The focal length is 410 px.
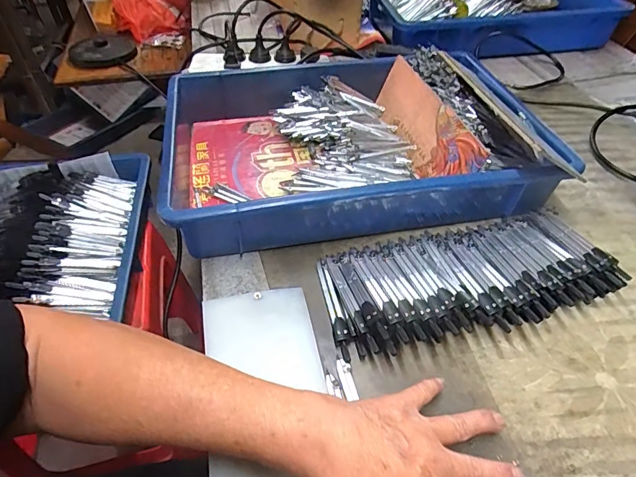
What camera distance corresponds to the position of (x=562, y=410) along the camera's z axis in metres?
0.326

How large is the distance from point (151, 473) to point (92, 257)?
0.292 meters

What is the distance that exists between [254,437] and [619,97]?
723 mm

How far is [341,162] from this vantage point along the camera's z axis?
1.643ft

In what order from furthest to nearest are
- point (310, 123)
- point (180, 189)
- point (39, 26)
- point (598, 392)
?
point (39, 26) > point (310, 123) > point (180, 189) > point (598, 392)

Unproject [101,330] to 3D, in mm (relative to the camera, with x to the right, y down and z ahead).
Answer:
(-140, 60, 267)

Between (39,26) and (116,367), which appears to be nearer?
(116,367)

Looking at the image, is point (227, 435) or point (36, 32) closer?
point (227, 435)

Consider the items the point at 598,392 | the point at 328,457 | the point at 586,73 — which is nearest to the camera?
the point at 328,457

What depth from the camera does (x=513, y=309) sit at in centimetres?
35.6

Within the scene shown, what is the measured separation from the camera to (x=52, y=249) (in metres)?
0.529

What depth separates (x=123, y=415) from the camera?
0.245 metres

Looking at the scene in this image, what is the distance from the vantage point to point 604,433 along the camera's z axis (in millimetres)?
314

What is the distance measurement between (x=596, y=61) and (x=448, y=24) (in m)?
0.273

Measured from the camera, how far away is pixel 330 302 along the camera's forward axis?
0.383 m

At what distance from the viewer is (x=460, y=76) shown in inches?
19.14

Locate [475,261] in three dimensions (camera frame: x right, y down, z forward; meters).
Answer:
(0.154, 0.022, 0.404)

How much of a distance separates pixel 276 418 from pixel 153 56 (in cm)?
92.3

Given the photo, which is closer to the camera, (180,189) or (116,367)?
(116,367)

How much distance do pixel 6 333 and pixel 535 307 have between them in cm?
38.5

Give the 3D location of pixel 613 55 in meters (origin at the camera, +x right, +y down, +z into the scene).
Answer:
(0.519, -0.322, 0.727)

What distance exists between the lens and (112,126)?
1599 mm
